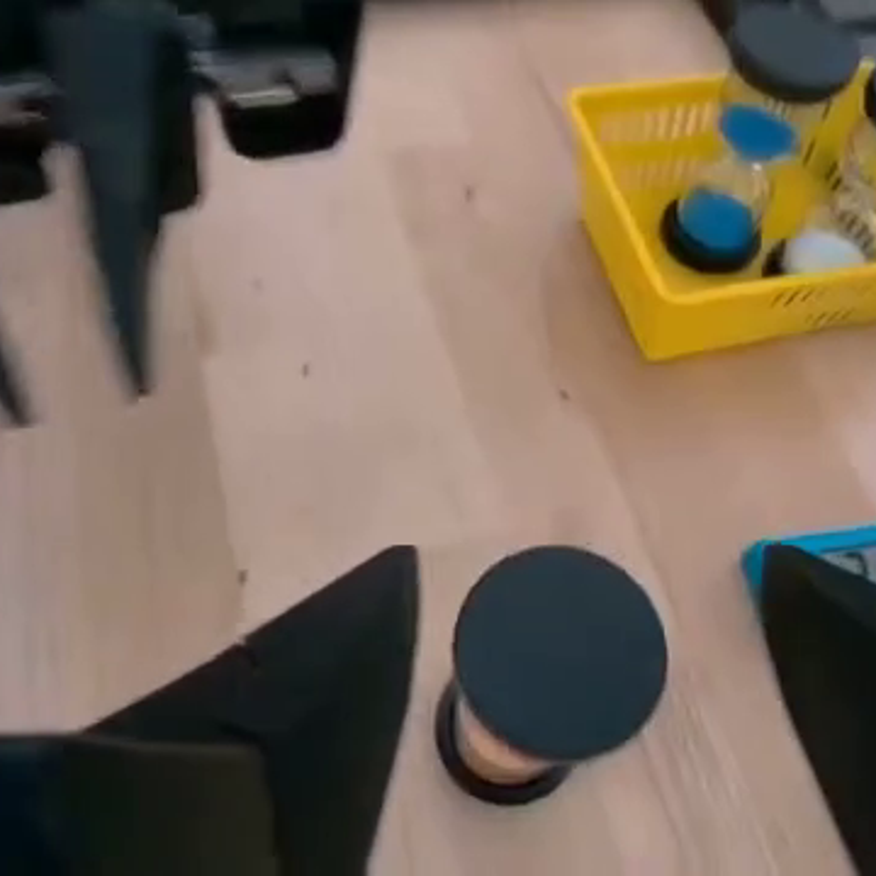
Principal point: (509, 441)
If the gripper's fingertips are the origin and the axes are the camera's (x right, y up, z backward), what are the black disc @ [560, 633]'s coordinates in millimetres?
(-1, -22, -59)

